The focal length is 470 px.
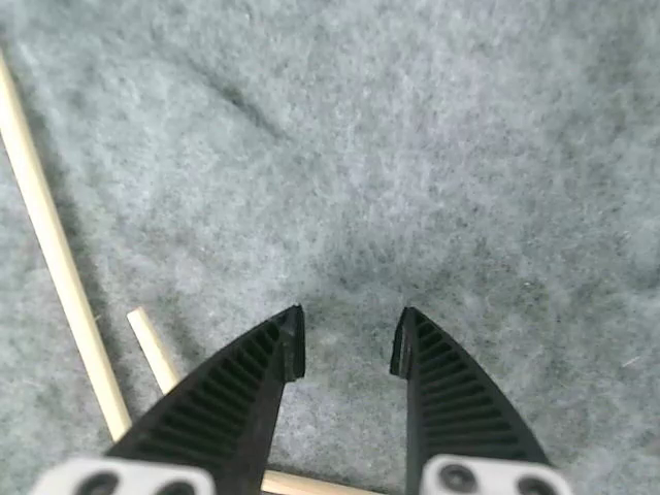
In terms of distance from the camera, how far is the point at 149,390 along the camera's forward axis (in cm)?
13.4

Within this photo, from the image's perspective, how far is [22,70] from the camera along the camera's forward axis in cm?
11.3

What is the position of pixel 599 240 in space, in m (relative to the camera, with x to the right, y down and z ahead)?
(0.075, -0.001, 0.128)

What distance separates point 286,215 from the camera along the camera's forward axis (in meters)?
0.124

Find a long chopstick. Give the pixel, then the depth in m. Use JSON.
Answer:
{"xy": [56, 257], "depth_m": 0.121}

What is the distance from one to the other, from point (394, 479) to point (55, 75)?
145mm

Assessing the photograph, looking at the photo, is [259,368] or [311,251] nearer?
[259,368]

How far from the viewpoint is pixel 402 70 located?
0.382 feet

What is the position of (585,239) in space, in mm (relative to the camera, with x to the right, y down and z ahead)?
(71, -1, 128)

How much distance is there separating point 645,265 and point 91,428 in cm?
16.4

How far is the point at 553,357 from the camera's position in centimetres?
13.6

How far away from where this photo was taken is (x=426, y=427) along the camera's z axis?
9.3 cm

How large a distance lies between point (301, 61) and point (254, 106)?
0.016m

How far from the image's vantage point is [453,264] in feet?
0.421

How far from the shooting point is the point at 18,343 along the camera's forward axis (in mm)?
130

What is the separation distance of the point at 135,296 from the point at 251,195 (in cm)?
4.2

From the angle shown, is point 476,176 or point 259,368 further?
point 476,176
